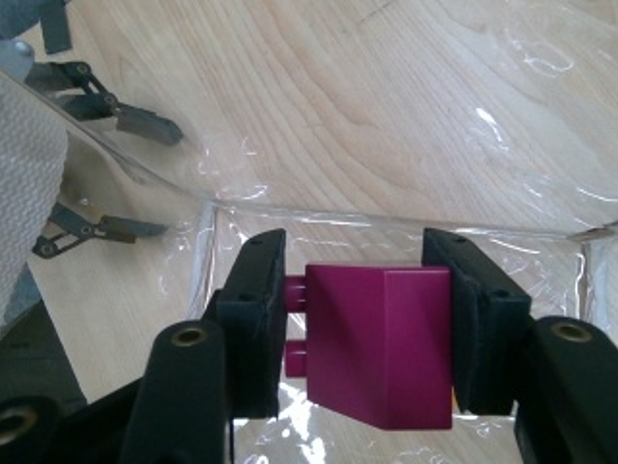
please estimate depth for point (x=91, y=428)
around 61mm
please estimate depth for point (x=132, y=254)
around 288mm
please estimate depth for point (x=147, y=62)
around 312mm
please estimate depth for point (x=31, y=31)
around 332mm
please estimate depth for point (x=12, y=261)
around 131mm
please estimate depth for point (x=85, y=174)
around 305mm
